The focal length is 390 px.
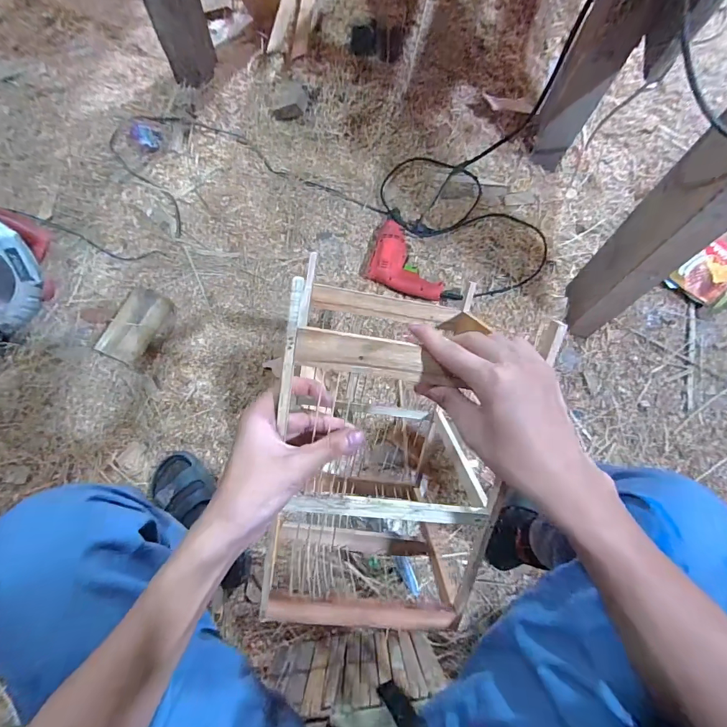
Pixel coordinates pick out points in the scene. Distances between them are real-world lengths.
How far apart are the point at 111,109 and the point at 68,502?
117.2cm

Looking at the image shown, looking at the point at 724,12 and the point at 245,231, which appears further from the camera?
the point at 724,12

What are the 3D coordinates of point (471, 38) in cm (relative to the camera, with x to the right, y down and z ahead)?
(27.1, -81.3, 98.5)

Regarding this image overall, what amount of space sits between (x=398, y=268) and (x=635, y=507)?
680 mm

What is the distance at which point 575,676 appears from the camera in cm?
31.5

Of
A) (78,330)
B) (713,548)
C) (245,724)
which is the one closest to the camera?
(713,548)

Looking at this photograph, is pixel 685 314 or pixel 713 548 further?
pixel 685 314

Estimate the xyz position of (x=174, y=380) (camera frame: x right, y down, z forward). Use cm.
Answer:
(-40.5, 3.6, 84.2)

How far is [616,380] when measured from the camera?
0.860m

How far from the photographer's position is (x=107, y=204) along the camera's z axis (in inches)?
37.90

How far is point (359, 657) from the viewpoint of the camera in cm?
60.7

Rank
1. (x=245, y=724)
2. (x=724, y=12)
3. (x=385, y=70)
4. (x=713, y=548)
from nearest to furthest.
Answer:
1. (x=713, y=548)
2. (x=245, y=724)
3. (x=385, y=70)
4. (x=724, y=12)

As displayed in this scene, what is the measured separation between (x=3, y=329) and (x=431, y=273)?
3.008 ft

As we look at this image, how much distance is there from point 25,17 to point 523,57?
4.664 feet

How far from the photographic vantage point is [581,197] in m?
1.006

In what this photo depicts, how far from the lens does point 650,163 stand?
42.25 inches

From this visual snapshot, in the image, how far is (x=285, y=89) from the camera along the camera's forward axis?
97.9cm

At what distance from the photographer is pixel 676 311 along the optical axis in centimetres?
92.3

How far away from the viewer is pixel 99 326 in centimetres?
87.8

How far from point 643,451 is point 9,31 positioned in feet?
6.428

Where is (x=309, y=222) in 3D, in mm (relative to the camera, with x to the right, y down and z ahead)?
(-133, -347, 966)

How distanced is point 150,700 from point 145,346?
70.4 centimetres

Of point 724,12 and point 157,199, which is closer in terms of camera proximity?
point 157,199
